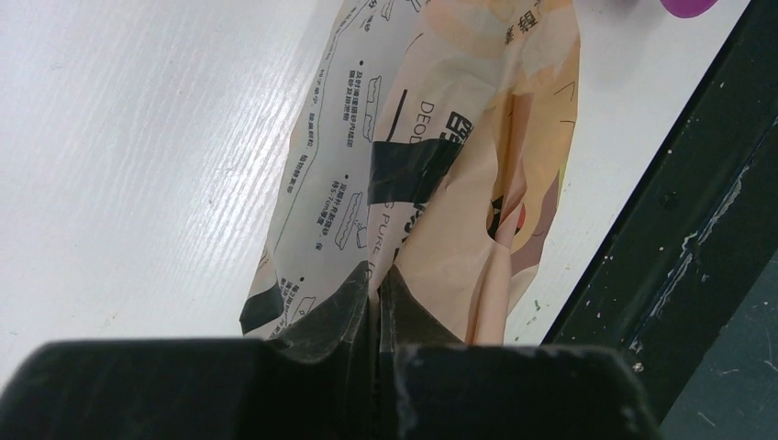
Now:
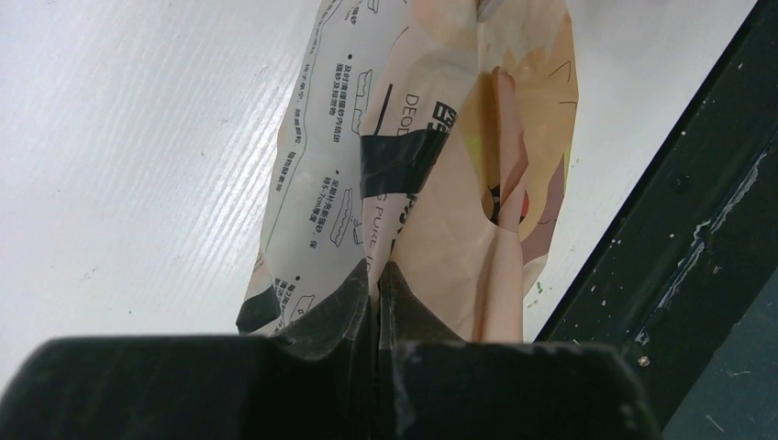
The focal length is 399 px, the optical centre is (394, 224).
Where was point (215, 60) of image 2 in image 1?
[217, 111]
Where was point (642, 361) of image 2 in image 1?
[636, 367]
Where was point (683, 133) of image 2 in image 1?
[670, 151]
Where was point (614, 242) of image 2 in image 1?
[606, 258]
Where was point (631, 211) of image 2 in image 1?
[622, 228]
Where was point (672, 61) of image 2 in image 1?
[657, 84]
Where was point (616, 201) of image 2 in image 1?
[608, 219]
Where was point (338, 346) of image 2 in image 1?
on the gripper
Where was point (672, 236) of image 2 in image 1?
[661, 249]
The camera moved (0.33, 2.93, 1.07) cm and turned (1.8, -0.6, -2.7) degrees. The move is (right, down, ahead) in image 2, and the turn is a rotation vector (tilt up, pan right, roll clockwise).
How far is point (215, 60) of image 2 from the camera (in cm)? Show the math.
Match in image 1: (217, 111)
Lens distortion: small
With the camera's turn undone = (217, 111) rotated by (-1.8, 0.6, 2.7) degrees = (229, 117)
Disparity in y = 117 - 60 = 57 px
Pixels from centre = 117 - 224 = -107 px
Depth = (focal length · move down - pixels from centre · move ahead) / disparity = (399 · 2.93 - (-107) · 1.07) / 57 = (1169.07 - (-114.49)) / 57 = 1283.56 / 57 = 22.5 cm
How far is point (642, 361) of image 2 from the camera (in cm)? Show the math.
Match in image 1: (636, 367)
Lens distortion: small
With the camera's turn undone = (636, 367) rotated by (-1.8, 0.6, 2.7) degrees = (637, 394)
Disparity in y = 394 - 361 = 33 px
Pixels from centre = 394 - 224 = 170 px
Depth = (focal length · move down - pixels from centre · move ahead) / disparity = (399 · 2.93 - 170 · 1.07) / 33 = (1169.07 - 181.9) / 33 = 987.17 / 33 = 29.9 cm
